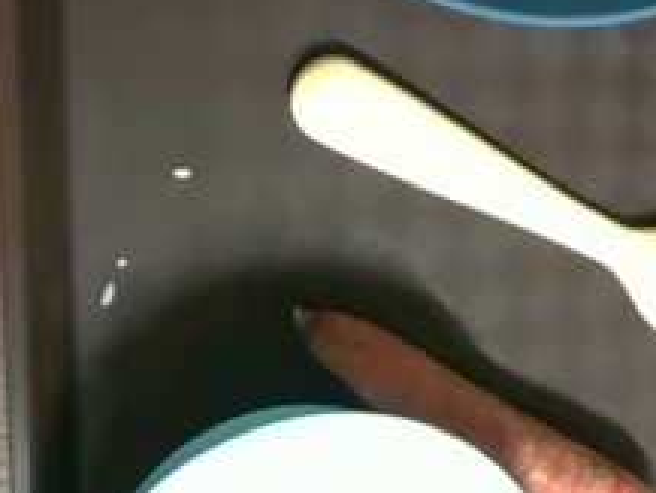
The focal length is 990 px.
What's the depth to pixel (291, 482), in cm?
Looks like 25.1 centimetres.

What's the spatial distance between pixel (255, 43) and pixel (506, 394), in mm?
It comes to 119 millimetres.

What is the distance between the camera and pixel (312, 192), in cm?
Around 25.7 centimetres.

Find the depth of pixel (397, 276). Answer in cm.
Roughly 26.5 centimetres from the viewpoint.

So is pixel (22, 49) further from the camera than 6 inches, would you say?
yes

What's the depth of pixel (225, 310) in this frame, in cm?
Close to 25.5 centimetres.

